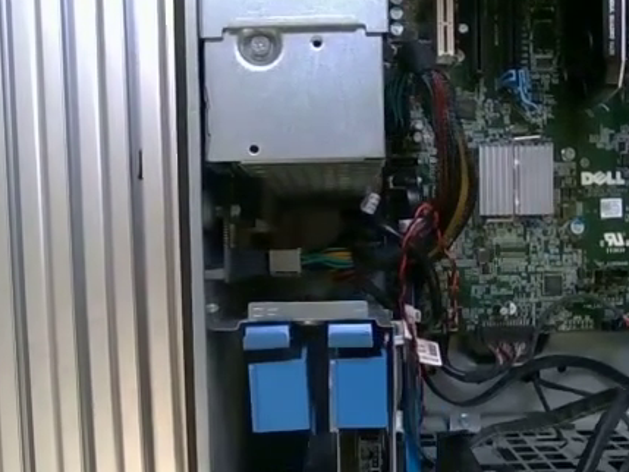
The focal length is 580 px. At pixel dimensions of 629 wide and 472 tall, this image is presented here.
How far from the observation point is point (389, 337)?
0.704 feet

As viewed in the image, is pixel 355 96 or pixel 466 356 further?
pixel 466 356

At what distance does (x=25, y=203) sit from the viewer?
1.221ft

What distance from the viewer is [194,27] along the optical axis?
0.20 meters

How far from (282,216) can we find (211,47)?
14.8cm

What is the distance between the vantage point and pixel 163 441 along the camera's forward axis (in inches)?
14.33

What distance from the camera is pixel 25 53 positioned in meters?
0.38

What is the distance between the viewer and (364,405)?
0.690ft

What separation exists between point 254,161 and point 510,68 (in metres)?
0.21

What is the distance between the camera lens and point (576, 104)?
34.3 centimetres

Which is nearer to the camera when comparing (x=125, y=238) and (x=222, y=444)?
(x=222, y=444)

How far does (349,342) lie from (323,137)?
73 millimetres

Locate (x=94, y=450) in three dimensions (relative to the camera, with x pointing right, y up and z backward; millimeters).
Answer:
(-140, -137, -365)

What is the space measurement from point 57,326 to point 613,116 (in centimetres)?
36.4

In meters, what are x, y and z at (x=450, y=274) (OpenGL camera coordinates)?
(0.081, -0.023, -0.340)

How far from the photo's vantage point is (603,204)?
34.1 centimetres

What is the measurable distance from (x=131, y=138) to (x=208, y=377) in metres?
0.22

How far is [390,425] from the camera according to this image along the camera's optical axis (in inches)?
8.42

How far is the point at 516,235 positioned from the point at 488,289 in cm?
3.6

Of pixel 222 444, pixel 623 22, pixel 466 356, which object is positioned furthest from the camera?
pixel 466 356

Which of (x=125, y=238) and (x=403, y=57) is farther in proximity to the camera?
(x=125, y=238)

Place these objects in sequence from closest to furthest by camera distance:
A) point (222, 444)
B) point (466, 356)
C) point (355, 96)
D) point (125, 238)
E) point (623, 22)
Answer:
1. point (355, 96)
2. point (222, 444)
3. point (623, 22)
4. point (466, 356)
5. point (125, 238)

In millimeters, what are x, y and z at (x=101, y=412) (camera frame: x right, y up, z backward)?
(-135, -112, -366)
